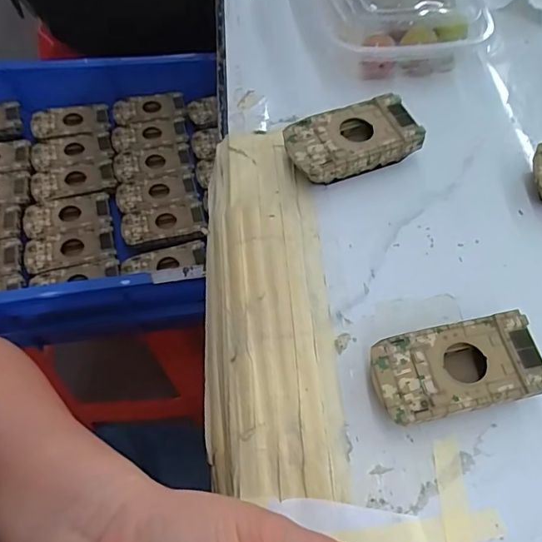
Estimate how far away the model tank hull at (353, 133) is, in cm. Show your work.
Edge pixels: (289, 159), (415, 121)
Real size ≈ 9.9 cm
Size in pixels = √((415 − 289)² + (159 − 121)²) = 132 px
Focal length ≈ 480 px
Depth = focal length × real size ÷ size in pixels = 480 × 9.9 ÷ 132 = 36.0 cm
